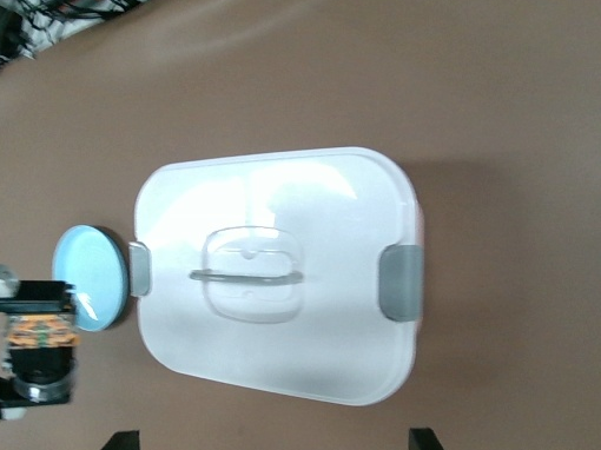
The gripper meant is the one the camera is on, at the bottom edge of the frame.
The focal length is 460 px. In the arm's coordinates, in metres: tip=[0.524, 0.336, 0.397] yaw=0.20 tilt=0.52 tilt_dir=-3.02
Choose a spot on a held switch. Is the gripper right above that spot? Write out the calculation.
Held switch: pixel (40, 335)
Where the gripper would land: (469, 299)
Offset right in the image ≈ -0.287 m
Offset up in the image ≈ -0.006 m
Image right, in the arm's axes = (cos(yaw), sin(yaw)) = (cos(0.20), sin(0.20)) = (0.980, 0.199)
Image up, in the arm's axes = (-sin(yaw), cos(yaw)) = (-0.199, 0.980)
Move = offset right · image right + offset up · image up = -0.287 · (0.980, 0.199) + (-0.006) · (-0.199, 0.980) = (-0.280, -0.063) m
Goal = tip + move = (0.524, 0.336) + (-0.280, -0.063) = (0.244, 0.273) m
Distance to move = √((-0.280)² + (-0.063)²) = 0.287 m
Lined up (within 0.02 m)? 0.287 ≥ 0.02, so no
